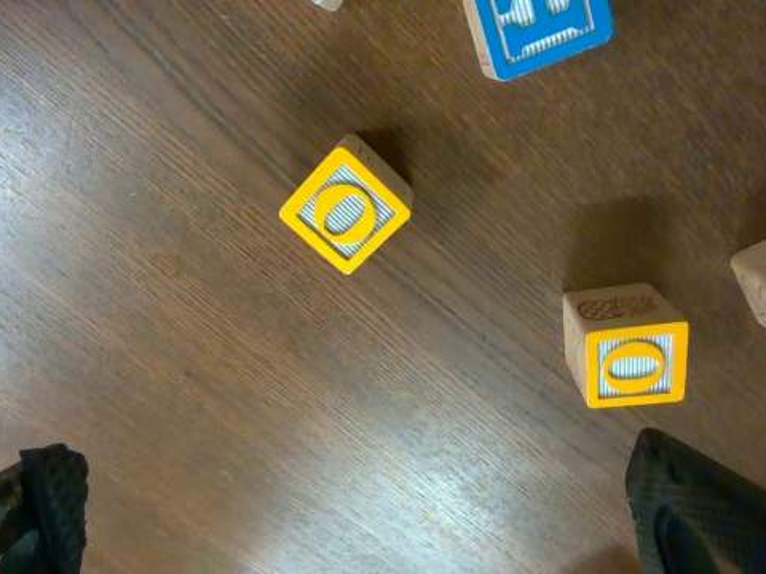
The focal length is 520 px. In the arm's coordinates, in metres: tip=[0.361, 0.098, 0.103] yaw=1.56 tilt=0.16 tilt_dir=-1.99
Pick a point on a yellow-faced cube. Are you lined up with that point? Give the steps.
Yellow-faced cube: pixel (345, 209)
Going straight down, the gripper lands at: (380, 265)
Offset right in the image ≈ -0.009 m
Offset up in the image ≈ 0.028 m
Image right, in the arm's axes = (cos(yaw), sin(yaw)) = (cos(1.56), sin(1.56)) = (0.011, 1.000)
Image up, in the arm's axes = (-sin(yaw), cos(yaw)) = (-1.000, 0.011)
Move = offset right × image right + offset up × image up = -0.009 × (0.011, 1.000) + 0.028 × (-1.000, 0.011) = (-0.028, -0.009) m
Target = tip + move = (0.361, 0.098) + (-0.028, -0.009) = (0.333, 0.089) m
Length of the move = √((-0.028)² + (-0.009)²) = 0.029 m
Lined up (within 0.02 m)? 0.029 ≥ 0.02, so no
